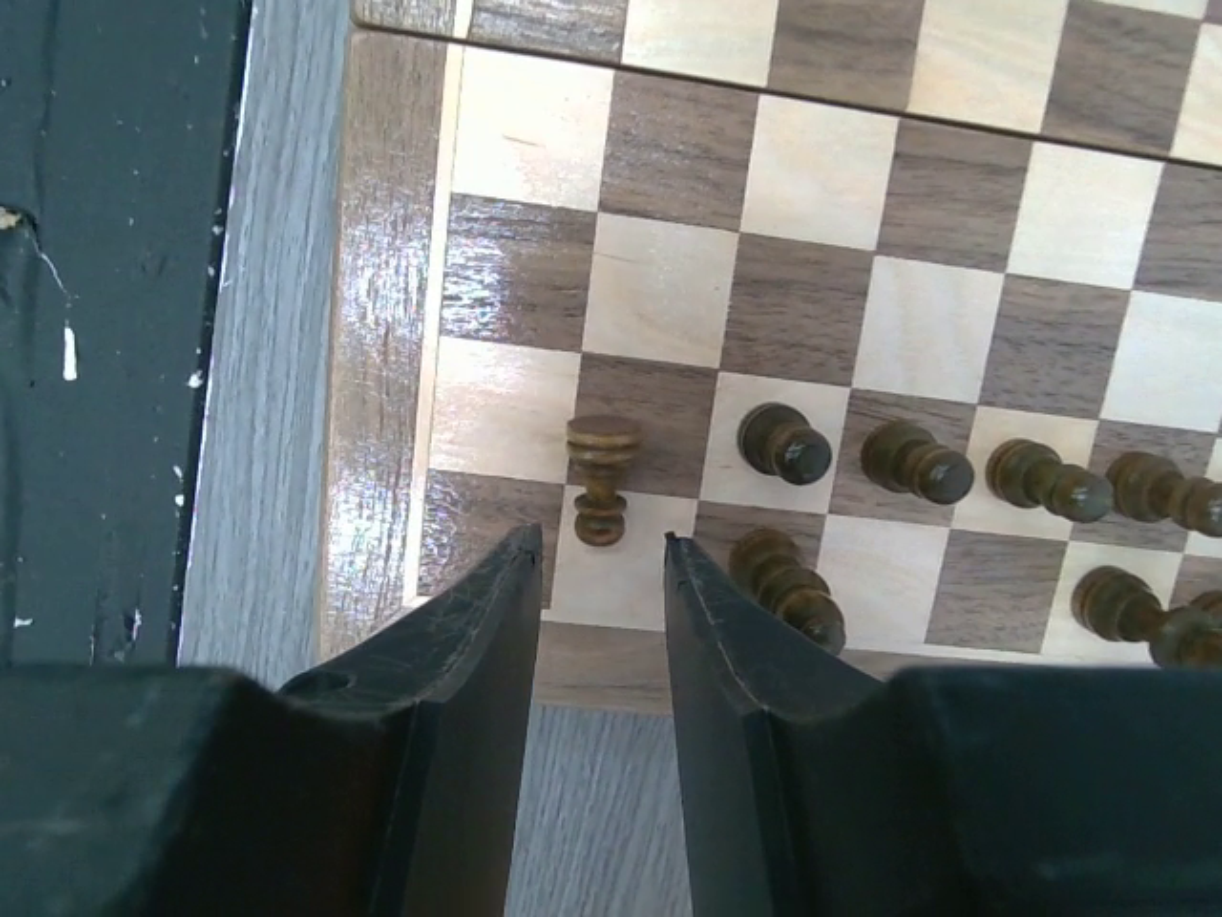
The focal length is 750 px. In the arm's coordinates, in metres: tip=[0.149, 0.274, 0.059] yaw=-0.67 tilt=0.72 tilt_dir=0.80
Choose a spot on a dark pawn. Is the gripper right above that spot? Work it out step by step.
Dark pawn: at (783, 447)
Where the gripper would land: (595, 532)
Gap right in the image ~ 0.034 m
Gap up in the image ~ 0.021 m
Image right, in the arm's axes = (cos(yaw), sin(yaw)) = (cos(-0.67), sin(-0.67)) = (0.784, -0.621)
Image up, in the arm's axes = (-sin(yaw), cos(yaw)) = (0.621, 0.784)
Move = gap right * image right + gap up * image up = 0.034 * (0.784, -0.621) + 0.021 * (0.621, 0.784) = (0.040, -0.005) m
Target = tip + move = (0.149, 0.274) + (0.040, -0.005) = (0.189, 0.269) m
Distance to move = sqrt(0.040**2 + (-0.005)**2) = 0.040 m
Lined up (within 0.02 m)? 0.040 >= 0.02, so no
